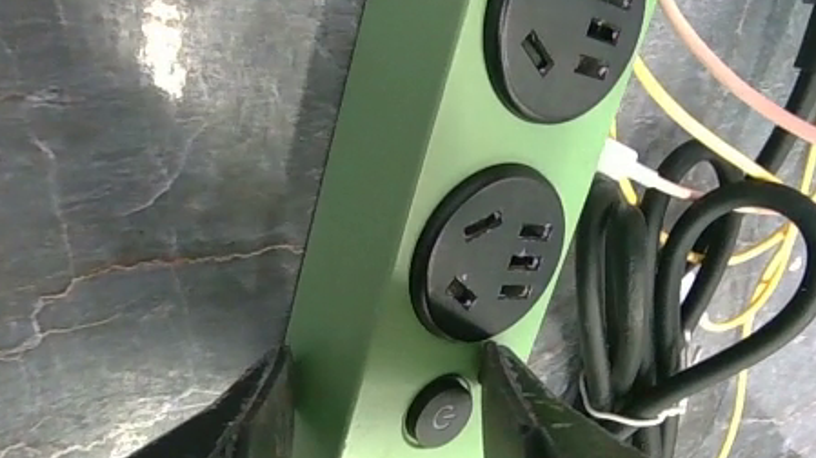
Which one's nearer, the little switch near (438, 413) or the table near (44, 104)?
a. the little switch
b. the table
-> b. the table
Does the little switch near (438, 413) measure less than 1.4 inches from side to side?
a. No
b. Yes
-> b. Yes
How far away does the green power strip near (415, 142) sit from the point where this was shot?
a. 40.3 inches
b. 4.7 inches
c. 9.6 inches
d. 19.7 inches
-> b. 4.7 inches
